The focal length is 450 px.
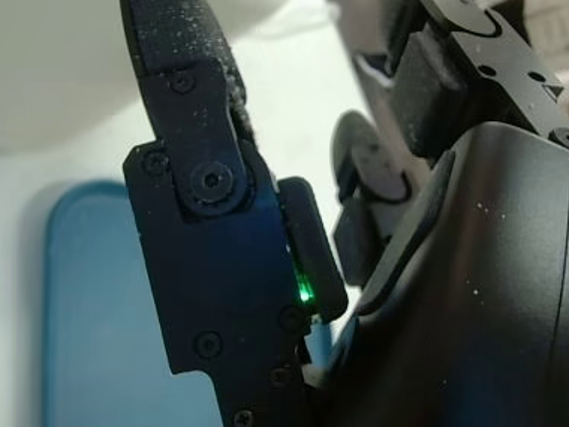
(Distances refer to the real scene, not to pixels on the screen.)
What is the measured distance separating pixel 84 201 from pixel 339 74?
0.39 m

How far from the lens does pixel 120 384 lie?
240 mm

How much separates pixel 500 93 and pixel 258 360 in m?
0.07

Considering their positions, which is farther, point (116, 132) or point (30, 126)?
point (116, 132)

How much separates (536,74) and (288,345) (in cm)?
7.6

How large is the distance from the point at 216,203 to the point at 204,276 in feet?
0.04

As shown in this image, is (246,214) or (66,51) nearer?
(246,214)

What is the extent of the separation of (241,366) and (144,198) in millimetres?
30

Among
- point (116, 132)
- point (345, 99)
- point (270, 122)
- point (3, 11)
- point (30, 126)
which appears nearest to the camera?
point (3, 11)

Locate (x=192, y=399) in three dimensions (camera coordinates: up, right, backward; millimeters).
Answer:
(-110, -54, -271)

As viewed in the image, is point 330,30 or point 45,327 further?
point 330,30

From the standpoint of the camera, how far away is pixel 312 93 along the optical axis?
0.49 metres

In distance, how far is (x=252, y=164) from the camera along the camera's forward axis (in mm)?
74

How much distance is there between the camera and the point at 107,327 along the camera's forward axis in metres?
0.24

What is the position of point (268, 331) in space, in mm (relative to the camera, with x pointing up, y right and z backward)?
(-18, -2, -70)

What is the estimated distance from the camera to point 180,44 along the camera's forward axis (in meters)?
0.08

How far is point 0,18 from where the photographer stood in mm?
164

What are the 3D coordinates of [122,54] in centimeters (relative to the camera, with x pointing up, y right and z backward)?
(5.5, -5.6, -16.6)

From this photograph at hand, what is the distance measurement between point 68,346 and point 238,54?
272 mm

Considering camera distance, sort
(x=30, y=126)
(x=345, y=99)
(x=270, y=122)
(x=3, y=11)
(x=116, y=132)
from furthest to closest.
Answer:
1. (x=345, y=99)
2. (x=270, y=122)
3. (x=116, y=132)
4. (x=30, y=126)
5. (x=3, y=11)

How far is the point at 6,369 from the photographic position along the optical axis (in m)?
0.21

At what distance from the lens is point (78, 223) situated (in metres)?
0.24

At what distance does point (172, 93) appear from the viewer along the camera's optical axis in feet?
0.25
